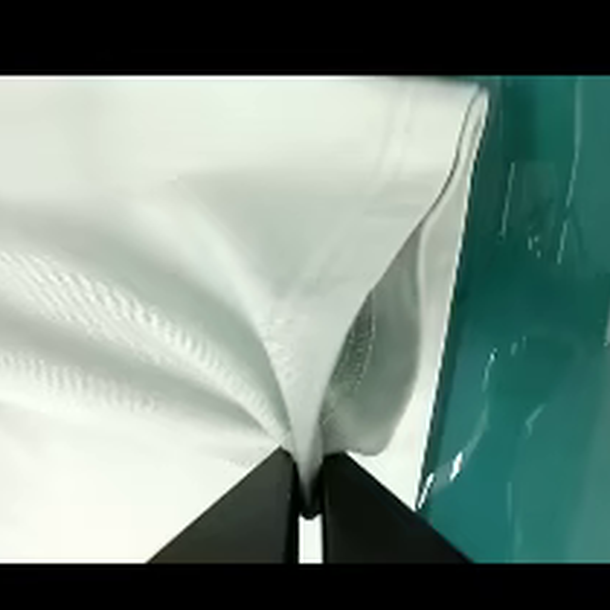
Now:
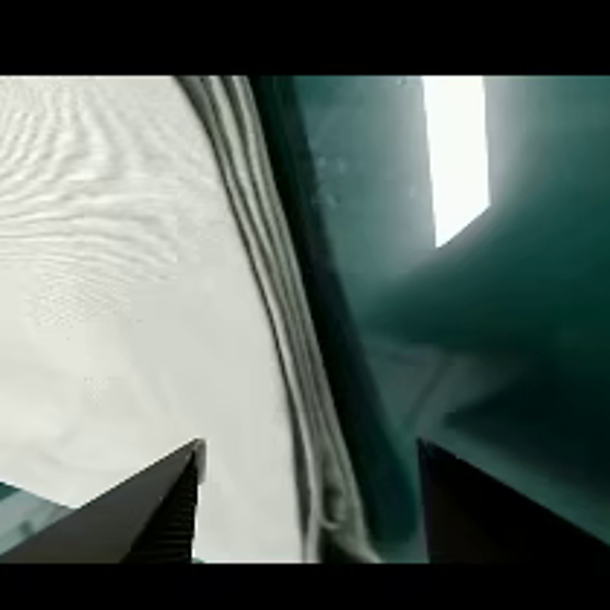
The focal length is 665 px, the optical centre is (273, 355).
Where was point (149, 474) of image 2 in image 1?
on the gripper
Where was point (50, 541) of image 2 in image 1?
on the gripper
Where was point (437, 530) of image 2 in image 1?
on the gripper
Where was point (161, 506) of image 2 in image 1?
on the gripper
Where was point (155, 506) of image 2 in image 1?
on the gripper
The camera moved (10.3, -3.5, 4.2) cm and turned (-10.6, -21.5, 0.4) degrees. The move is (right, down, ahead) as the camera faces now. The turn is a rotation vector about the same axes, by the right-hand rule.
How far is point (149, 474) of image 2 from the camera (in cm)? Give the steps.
In image 1: it moves with the camera, so can't triangulate
Depth by eye ≈ 14.3 cm
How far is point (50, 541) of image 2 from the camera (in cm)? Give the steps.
In image 1: it moves with the camera, so can't triangulate
Depth by eye ≈ 11.2 cm
